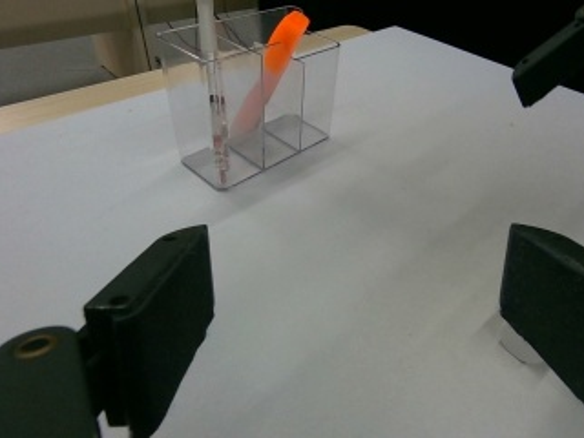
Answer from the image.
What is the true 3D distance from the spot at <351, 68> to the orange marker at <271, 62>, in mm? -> 257 mm
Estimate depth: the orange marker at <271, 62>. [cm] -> 27.0 cm
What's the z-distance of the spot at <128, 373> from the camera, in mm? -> 67 mm
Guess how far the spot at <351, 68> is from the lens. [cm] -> 49.6 cm
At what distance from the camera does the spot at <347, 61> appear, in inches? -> 20.3 in
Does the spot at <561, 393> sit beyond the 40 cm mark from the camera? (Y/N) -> N
